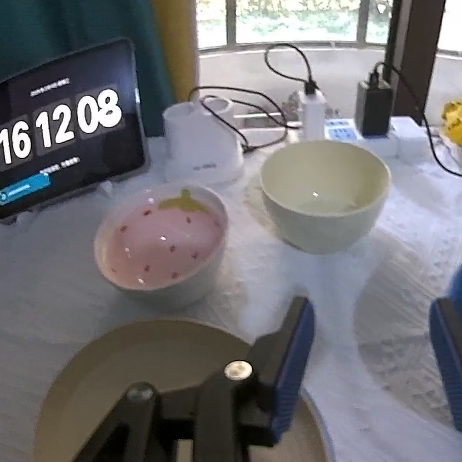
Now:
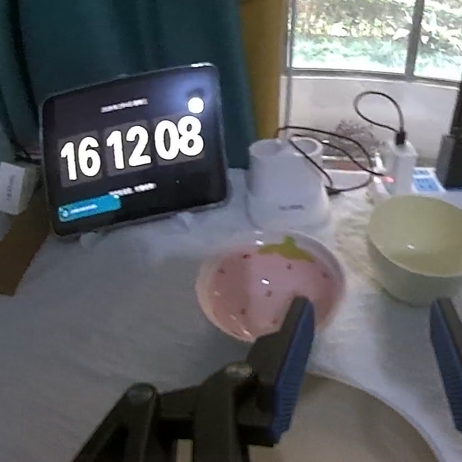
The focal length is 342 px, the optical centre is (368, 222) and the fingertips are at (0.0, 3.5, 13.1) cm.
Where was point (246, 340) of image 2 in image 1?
[141, 291]
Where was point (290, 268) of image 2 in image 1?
[189, 221]
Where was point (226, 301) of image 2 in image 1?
[128, 257]
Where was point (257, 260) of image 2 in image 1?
[158, 216]
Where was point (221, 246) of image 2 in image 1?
[124, 205]
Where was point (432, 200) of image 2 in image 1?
[333, 144]
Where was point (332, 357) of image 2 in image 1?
[226, 310]
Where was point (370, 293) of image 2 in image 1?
[271, 243]
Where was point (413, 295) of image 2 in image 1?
[312, 242]
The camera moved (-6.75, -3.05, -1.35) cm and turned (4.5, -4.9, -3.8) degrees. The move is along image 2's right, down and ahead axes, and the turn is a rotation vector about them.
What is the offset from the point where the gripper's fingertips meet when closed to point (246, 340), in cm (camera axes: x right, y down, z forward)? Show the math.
In image 1: (141, 291)
Lens distortion: too large to triangulate
Estimated depth ≈ 21.3 cm
Right of the camera ≈ -8.3 cm
Down from the camera ≈ 8.0 cm
From the fingertips = (right, down, depth) - fingertips = (-8.3, 8.0, 21.3) - (0.0, 3.5, 13.1) = (-8.3, 4.5, 8.2) cm
Between the fingers? no
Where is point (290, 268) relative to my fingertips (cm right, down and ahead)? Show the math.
In image 1: (189, 221)
Lens distortion: too large to triangulate
Estimated depth ≈ 31.1 cm
Right of the camera ≈ -7.2 cm
Down from the camera ≈ 4.3 cm
From the fingertips = (right, down, depth) - fingertips = (-7.2, 4.3, 31.1) - (0.0, 3.5, 13.1) = (-7.2, 0.8, 18.0) cm
Between the fingers? no
